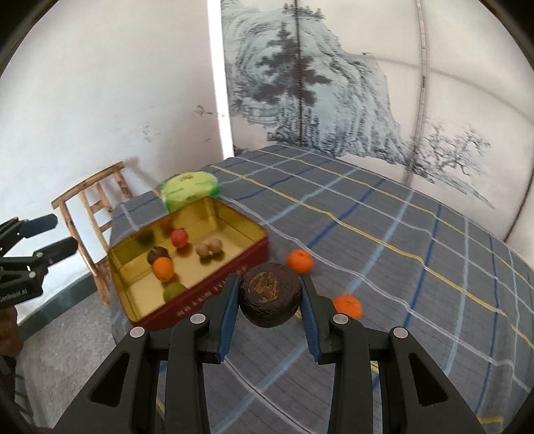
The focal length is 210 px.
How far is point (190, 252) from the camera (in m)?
0.34
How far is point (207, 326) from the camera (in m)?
0.07
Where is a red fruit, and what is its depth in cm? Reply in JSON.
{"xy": [179, 237], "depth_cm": 33.8}
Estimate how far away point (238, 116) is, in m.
1.03
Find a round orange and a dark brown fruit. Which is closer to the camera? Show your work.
Round orange: pixel (299, 259), depth ≈ 29.2 cm
Dark brown fruit: pixel (269, 291), depth ≈ 10.5 cm
Compare the depths: 10.5 < 29.2
Closer: dark brown fruit
